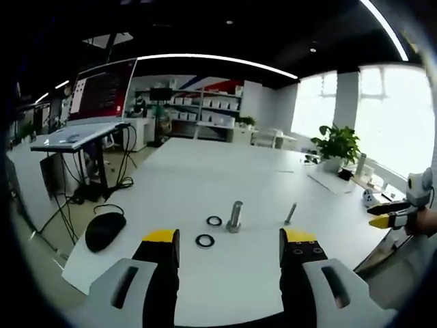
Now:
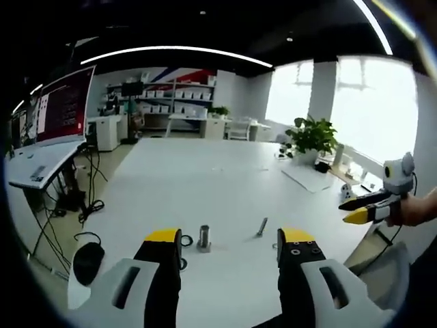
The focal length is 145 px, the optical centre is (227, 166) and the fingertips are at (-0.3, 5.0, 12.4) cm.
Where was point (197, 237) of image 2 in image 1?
[228, 217]
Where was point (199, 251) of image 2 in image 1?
[228, 230]
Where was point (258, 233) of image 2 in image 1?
[286, 220]
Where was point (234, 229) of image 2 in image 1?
[262, 216]
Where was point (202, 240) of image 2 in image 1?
[233, 219]
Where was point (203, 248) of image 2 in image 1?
[233, 228]
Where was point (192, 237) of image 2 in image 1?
[221, 218]
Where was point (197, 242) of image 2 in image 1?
[227, 222]
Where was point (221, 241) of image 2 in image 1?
[250, 224]
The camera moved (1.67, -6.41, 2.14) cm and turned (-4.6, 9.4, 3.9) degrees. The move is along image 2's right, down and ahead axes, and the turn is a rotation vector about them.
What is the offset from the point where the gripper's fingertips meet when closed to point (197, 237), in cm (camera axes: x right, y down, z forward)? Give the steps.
In image 1: (228, 217)
Lens distortion: too large to triangulate
Depth ≈ 30.2 cm
Right of the camera ≈ -7.0 cm
Down from the camera ≈ 16.6 cm
Offset = (right, down, depth) - fingertips = (-7.0, 16.6, 30.2) - (-0.3, 5.0, 12.4) = (-6.7, 11.6, 17.8) cm
Between the fingers? no
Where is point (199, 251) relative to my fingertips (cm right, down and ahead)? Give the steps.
In image 1: (228, 230)
Lens distortion: too large to triangulate
Depth ≈ 26.7 cm
Right of the camera ≈ -6.0 cm
Down from the camera ≈ 18.2 cm
Offset = (right, down, depth) - fingertips = (-6.0, 18.2, 26.7) - (-0.3, 5.0, 12.4) = (-5.7, 13.2, 14.3) cm
Between the fingers? no
